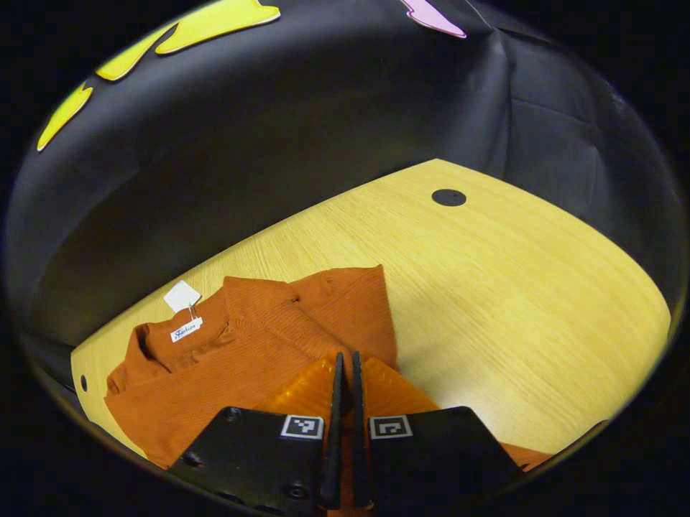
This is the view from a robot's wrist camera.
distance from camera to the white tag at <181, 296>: 269 mm
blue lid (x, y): Not in this picture
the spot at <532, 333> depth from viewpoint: 143 mm
